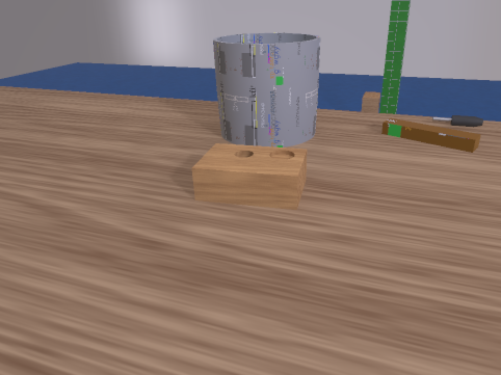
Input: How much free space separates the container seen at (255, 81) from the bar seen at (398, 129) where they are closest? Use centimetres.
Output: 6.2
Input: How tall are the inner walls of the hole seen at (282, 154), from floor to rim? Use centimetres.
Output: 0.3
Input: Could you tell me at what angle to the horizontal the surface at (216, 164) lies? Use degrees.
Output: 2
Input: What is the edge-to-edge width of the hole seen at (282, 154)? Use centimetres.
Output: 1.7
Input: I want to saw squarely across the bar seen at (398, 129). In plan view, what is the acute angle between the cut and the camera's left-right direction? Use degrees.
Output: 47
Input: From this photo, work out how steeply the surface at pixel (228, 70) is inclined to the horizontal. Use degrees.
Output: 90
